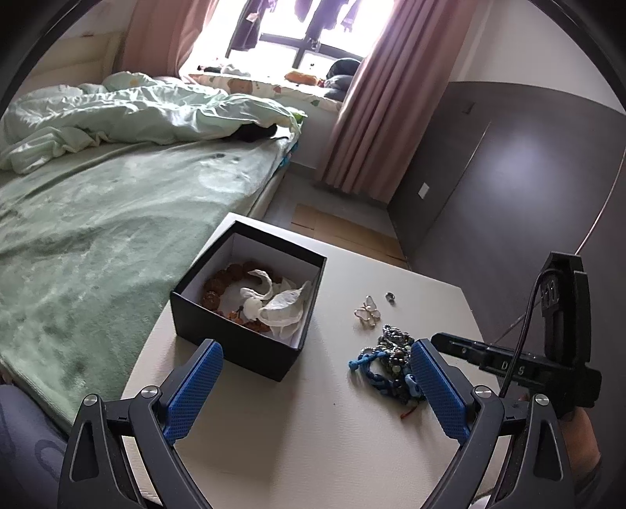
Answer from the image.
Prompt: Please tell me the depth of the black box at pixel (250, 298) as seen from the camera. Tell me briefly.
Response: I'd estimate 19.8 cm.

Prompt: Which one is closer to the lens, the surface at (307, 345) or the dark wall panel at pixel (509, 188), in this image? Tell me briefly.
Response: Should be the surface at (307, 345).

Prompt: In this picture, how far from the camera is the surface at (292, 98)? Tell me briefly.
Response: Looks like 134.3 cm.

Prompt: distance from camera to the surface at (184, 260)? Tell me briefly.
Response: It's 25.8 cm away.

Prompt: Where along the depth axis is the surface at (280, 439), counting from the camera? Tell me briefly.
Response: About 15.2 cm from the camera.

